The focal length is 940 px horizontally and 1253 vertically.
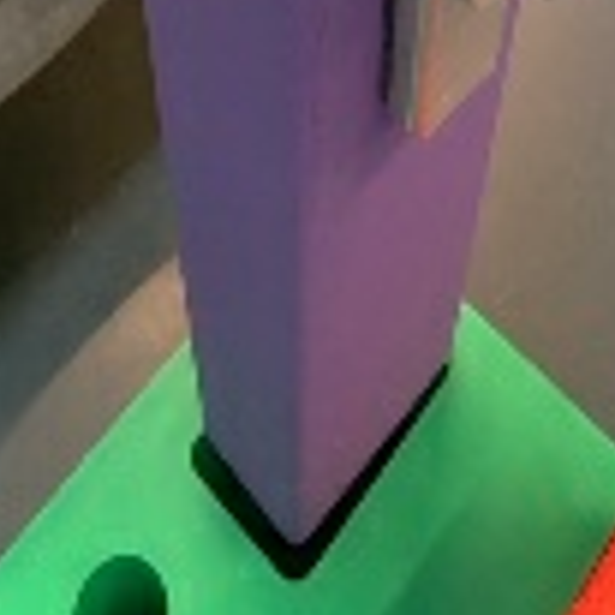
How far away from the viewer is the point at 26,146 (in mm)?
289

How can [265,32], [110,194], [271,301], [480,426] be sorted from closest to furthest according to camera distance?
[265,32] → [271,301] → [480,426] → [110,194]

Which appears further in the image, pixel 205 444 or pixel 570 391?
pixel 570 391

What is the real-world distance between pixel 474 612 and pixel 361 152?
0.331ft

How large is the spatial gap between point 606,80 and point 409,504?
0.178 metres

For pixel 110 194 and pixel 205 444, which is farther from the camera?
pixel 110 194

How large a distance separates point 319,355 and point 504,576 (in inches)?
2.74

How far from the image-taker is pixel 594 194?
1.078 feet

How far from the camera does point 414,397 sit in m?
0.241

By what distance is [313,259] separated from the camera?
0.164 m

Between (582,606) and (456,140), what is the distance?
0.226 feet

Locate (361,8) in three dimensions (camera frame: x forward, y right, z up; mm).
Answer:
(135, 8, 33)

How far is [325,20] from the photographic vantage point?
13.0cm

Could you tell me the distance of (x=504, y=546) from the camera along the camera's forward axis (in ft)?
0.744

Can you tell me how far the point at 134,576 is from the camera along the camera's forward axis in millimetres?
234

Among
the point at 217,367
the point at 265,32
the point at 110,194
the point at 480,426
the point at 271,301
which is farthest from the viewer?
the point at 110,194

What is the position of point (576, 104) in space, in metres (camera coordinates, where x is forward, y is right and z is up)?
(0.345, 0.100, 0.057)

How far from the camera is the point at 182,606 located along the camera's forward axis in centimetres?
22.2

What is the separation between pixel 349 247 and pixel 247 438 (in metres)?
0.067

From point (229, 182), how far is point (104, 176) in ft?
0.563

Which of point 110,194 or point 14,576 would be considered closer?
point 14,576

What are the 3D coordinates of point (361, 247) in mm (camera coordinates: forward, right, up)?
(175, 10, 9)

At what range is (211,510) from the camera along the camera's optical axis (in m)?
0.231
